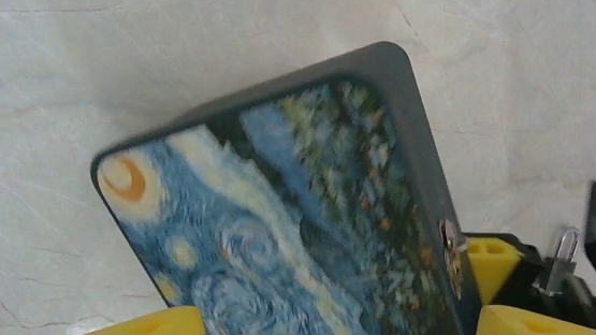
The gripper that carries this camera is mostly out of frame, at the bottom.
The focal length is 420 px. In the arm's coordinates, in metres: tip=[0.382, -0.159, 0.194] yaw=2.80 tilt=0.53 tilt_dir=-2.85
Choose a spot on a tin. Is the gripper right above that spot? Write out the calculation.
Tin: at (301, 232)
Where the gripper would land: (257, 237)
Offset right in the picture ≈ 0.013 m
Offset up in the picture ≈ 0.003 m
Picture right, in the arm's axes = (cos(yaw), sin(yaw)) = (cos(2.80), sin(2.80)) = (-0.942, 0.335)
Picture up, in the arm's axes = (-sin(yaw), cos(yaw)) = (-0.335, -0.942)
Move = offset right × picture right + offset up × picture up = 0.013 × (-0.942, 0.335) + 0.003 × (-0.335, -0.942) = (-0.013, 0.002) m
Target = tip + move = (0.382, -0.159) + (-0.013, 0.002) = (0.369, -0.157) m
Length of the move = √((-0.013)² + 0.002²) = 0.013 m
Lined up (within 0.02 m)? 0.013 < 0.02, so yes
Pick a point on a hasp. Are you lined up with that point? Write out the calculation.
Hasp: at (452, 237)
Where the gripper would land: (257, 237)
Offset right in the picture ≈ 0.079 m
Offset up in the picture ≈ -0.007 m
Picture right, in the arm's axes = (cos(yaw), sin(yaw)) = (cos(2.80), sin(2.80)) = (-0.942, 0.335)
Picture up, in the arm's axes = (-sin(yaw), cos(yaw)) = (-0.335, -0.942)
Move = offset right × picture right + offset up × picture up = 0.079 × (-0.942, 0.335) + (-0.007) × (-0.335, -0.942) = (-0.072, 0.033) m
Target = tip + move = (0.382, -0.159) + (-0.072, 0.033) = (0.310, -0.126) m
Length of the move = √((-0.072)² + 0.033²) = 0.079 m
Lined up (within 0.02 m)? 0.079 ≥ 0.02, so no
